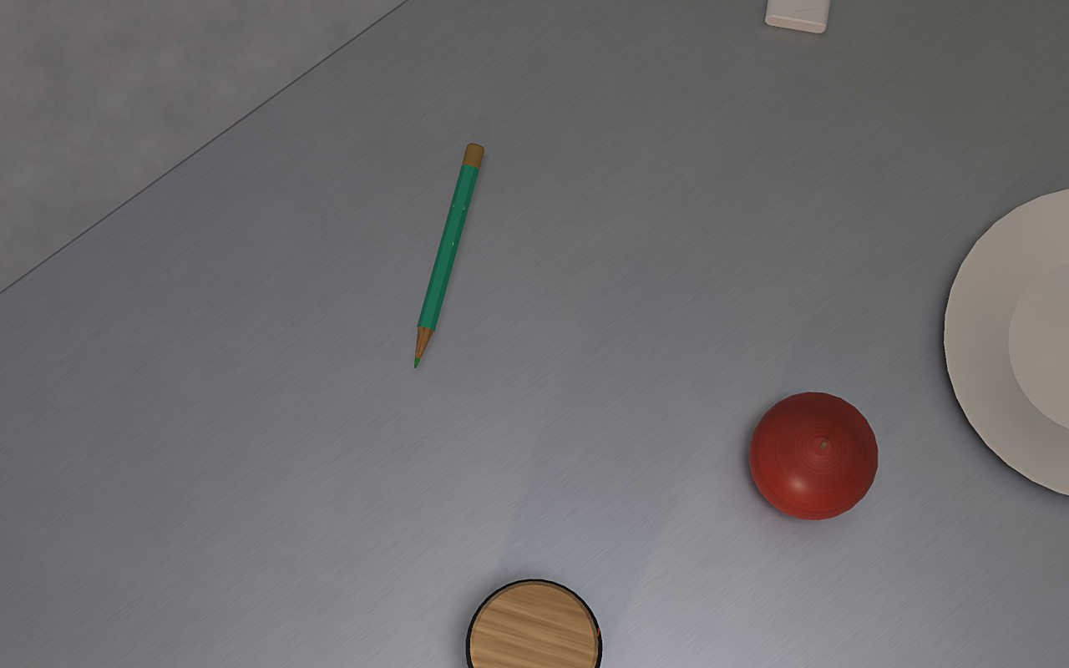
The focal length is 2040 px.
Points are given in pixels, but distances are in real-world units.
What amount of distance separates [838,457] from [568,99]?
27.5 cm

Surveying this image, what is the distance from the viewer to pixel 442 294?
118.5cm

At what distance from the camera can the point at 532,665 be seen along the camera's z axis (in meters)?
1.041

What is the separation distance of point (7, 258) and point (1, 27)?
226 mm

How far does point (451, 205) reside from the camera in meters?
1.197

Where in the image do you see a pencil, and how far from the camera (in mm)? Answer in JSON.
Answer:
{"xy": [448, 247], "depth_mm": 1188}

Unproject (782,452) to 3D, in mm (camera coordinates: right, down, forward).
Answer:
(135, 64, 1113)

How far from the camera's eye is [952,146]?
3.979 feet

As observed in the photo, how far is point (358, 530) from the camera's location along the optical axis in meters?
1.164

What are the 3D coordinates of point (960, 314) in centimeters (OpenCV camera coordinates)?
(24.6, -1.1, 117.6)

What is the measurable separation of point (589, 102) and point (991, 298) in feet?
0.862

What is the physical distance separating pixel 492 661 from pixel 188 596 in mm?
210

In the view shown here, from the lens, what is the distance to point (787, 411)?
1.124 meters

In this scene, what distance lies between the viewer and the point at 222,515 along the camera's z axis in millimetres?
1166

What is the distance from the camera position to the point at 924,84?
1.221 metres
